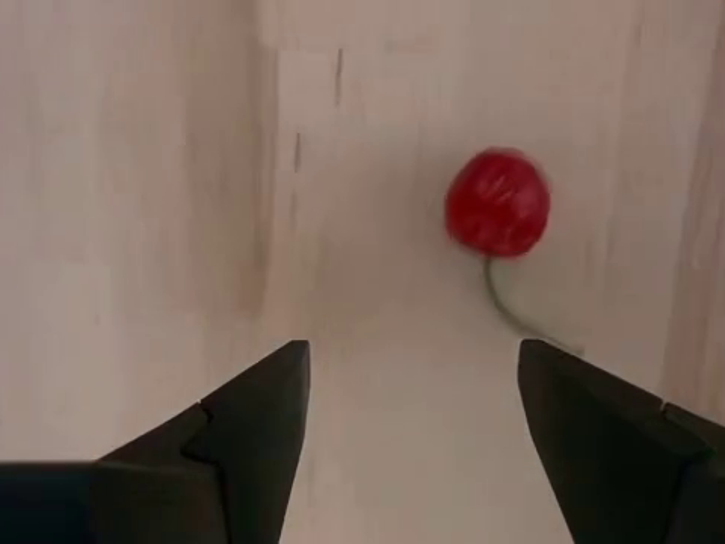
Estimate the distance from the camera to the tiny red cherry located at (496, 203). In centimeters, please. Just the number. 11.2
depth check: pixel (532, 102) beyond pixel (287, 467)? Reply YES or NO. YES.
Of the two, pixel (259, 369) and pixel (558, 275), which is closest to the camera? pixel (259, 369)
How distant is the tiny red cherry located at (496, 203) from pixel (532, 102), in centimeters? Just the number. 3.4
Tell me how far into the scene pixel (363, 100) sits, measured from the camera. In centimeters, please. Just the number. 13.0
